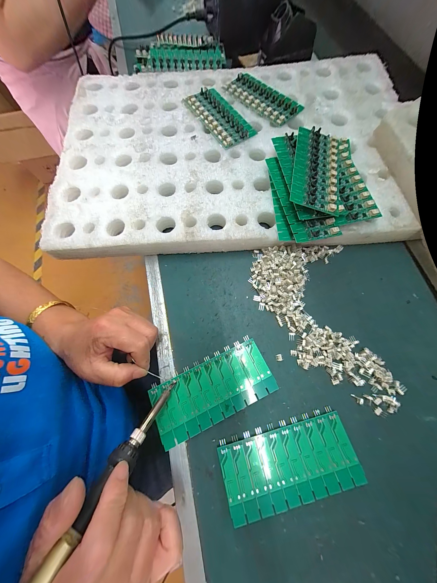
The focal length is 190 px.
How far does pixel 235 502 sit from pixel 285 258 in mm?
278

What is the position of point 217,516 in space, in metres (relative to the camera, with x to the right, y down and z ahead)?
(-0.001, 0.229, 0.193)

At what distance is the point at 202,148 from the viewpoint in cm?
30.3

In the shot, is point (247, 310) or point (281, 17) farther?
point (281, 17)

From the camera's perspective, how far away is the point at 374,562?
182mm

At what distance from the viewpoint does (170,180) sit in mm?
282

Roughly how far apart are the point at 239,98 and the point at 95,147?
0.842ft

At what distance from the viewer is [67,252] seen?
260 millimetres

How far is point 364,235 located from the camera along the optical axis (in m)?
0.263

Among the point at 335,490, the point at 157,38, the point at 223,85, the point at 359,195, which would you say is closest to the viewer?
the point at 335,490

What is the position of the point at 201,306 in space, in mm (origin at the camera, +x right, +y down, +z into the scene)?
(-23, 21, 261)

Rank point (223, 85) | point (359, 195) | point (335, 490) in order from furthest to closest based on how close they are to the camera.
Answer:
1. point (223, 85)
2. point (359, 195)
3. point (335, 490)

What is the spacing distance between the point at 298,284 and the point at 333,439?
176 mm

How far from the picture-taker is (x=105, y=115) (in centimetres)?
32.8

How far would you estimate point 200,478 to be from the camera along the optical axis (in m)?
0.204

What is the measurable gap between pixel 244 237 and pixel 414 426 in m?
0.292

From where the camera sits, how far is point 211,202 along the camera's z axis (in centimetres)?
27.0

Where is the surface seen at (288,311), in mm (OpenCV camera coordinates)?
(92, 27, 250)

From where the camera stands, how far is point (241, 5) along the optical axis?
1.221ft

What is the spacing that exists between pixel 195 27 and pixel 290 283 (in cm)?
64.7

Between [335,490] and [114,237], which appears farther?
[114,237]

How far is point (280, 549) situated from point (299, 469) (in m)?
0.074

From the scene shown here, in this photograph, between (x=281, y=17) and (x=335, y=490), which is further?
(x=281, y=17)
